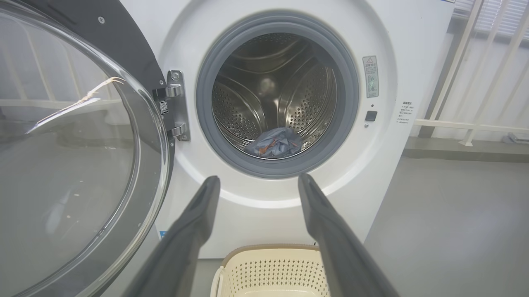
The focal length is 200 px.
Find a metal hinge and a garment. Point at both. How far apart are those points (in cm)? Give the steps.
Metal hinge: at (170, 96), depth ≈ 36.4 cm
Garment: at (278, 143), depth ≈ 57.3 cm
Offset in the image plane ≈ 22.3 cm
Depth offset = 57.3 − 36.4 = 20.9 cm
Total distance = √(offset in the image plane² + depth offset²) = √(22.3² + 20.9²) = 30.6 cm
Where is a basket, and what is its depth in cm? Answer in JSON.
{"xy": [276, 270], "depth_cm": 53.5}
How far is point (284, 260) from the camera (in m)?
0.525
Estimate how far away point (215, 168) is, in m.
0.474
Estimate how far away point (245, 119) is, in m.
0.777
